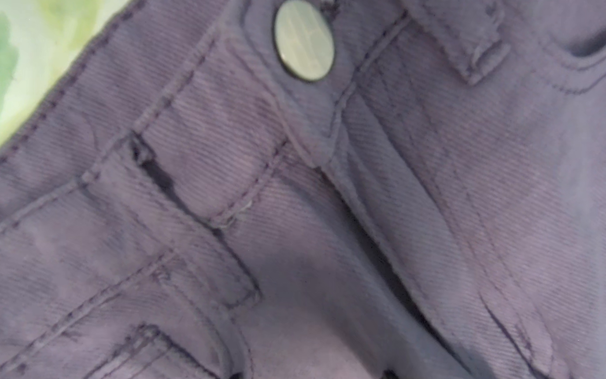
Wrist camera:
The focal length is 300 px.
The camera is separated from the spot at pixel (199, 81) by 0.080 meters.
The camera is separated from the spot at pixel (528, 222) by 0.091 meters.
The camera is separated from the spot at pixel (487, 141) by 0.088 meters.
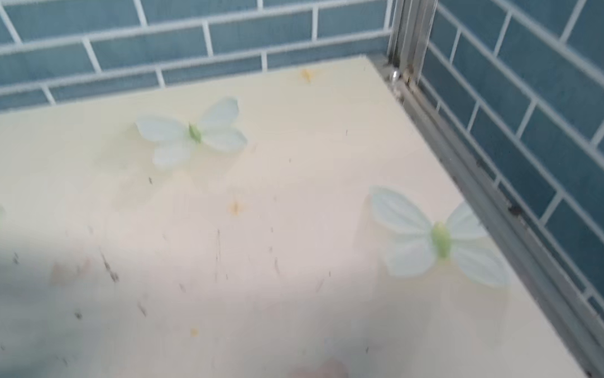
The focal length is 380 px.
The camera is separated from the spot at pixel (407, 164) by 0.338 meters.
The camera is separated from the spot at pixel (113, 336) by 0.231 meters.
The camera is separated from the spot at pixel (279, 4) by 0.422 meters.
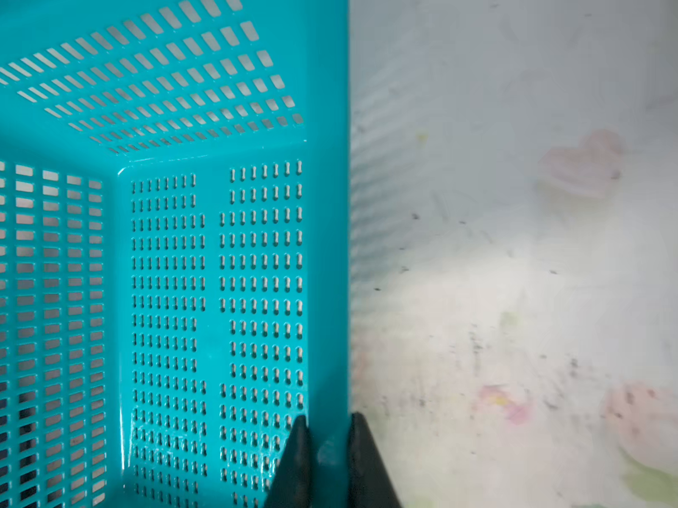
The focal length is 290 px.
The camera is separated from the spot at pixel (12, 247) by 0.164 meters.
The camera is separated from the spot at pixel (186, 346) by 0.199 meters.
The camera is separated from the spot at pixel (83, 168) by 0.194 meters.
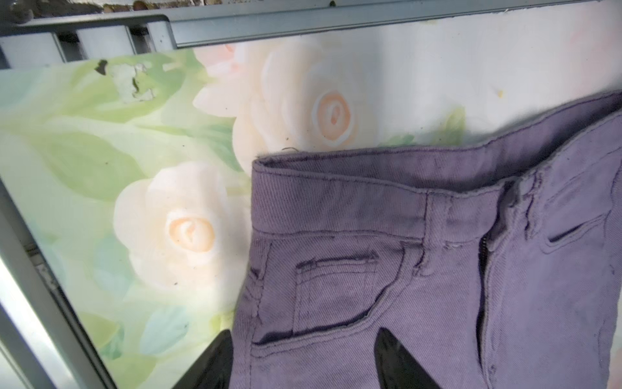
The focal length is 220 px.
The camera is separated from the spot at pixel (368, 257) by 0.138 meters.
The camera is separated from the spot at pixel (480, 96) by 0.151 meters.
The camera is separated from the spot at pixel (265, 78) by 0.110 meters.
